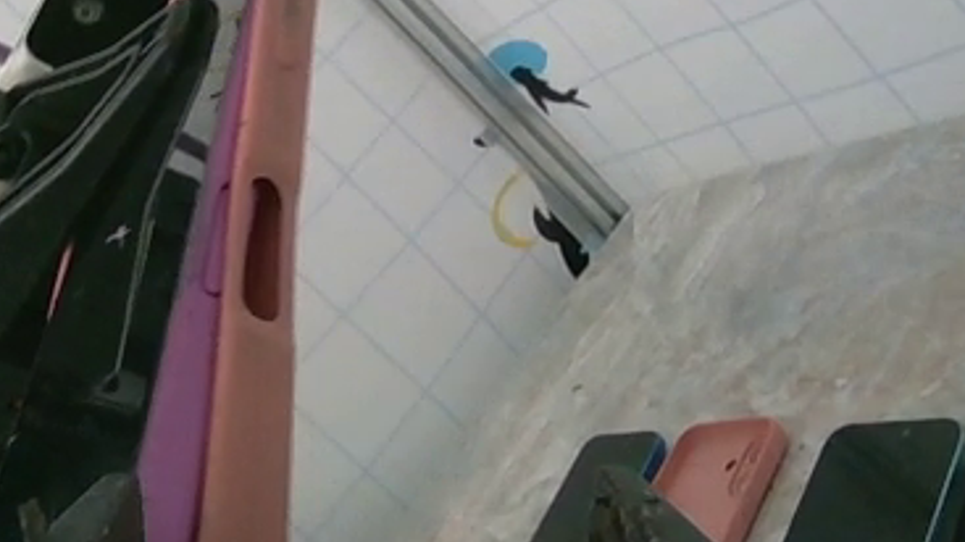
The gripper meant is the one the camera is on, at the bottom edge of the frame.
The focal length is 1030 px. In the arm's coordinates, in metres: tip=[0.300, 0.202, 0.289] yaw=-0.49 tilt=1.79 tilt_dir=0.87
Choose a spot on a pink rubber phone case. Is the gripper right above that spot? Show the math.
Pink rubber phone case: pixel (240, 385)
Going straight down, the gripper lands: below the image
Gap right in the image ≈ -0.007 m
Gap up in the image ≈ 0.022 m
Image right, in the arm's axes = (cos(yaw), sin(yaw)) = (cos(-0.49), sin(-0.49)) = (0.882, -0.471)
Image up, in the arm's axes = (-sin(yaw), cos(yaw)) = (0.471, 0.882)
Move = gap right × image right + gap up × image up = -0.007 × (0.882, -0.471) + 0.022 × (0.471, 0.882) = (0.004, 0.023) m
Target = tip + move = (0.300, 0.202) + (0.004, 0.023) = (0.304, 0.225) m
Length of the move = √(0.004² + 0.023²) = 0.023 m
Lined up (within 0.02 m)? 0.023 ≥ 0.02, so no
